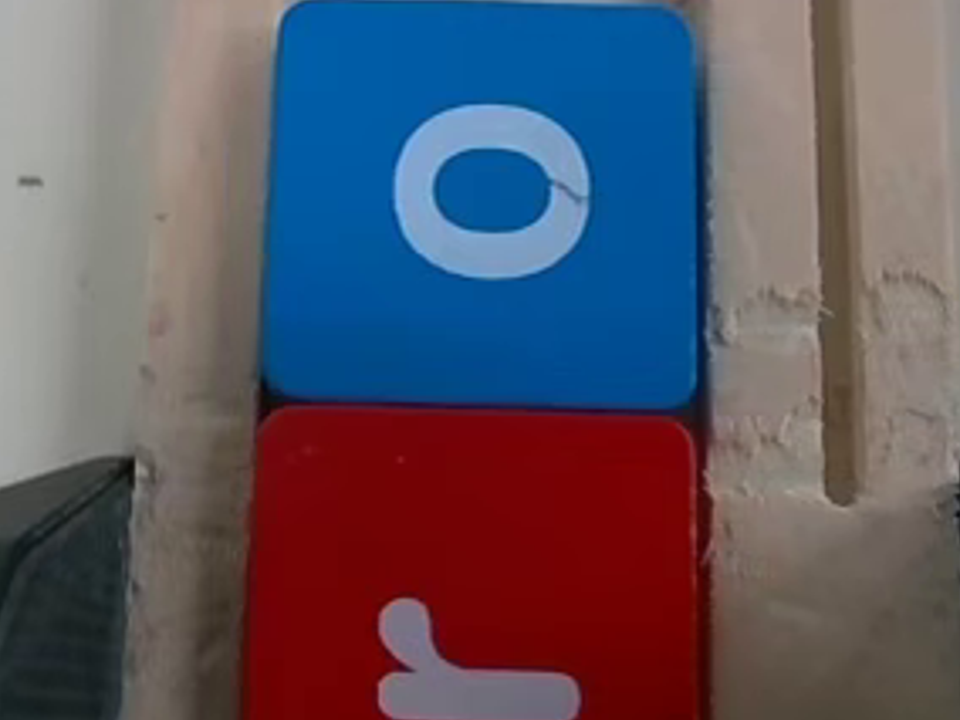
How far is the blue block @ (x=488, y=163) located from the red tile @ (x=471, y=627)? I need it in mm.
34 mm
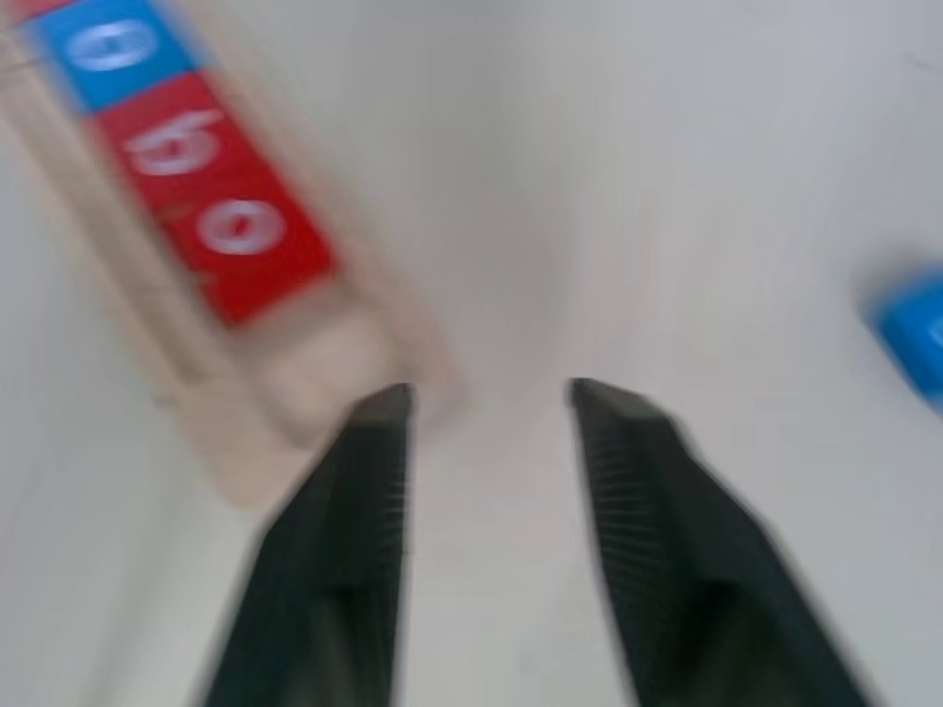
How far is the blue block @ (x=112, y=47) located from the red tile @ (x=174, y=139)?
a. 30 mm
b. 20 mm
a.
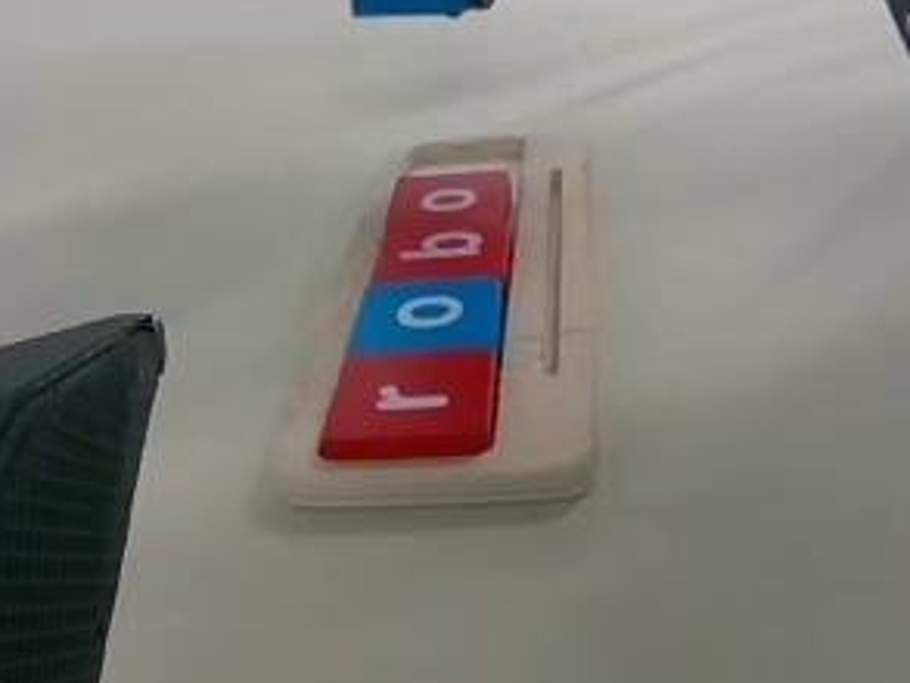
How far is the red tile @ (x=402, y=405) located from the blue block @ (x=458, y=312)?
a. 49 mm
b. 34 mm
b.
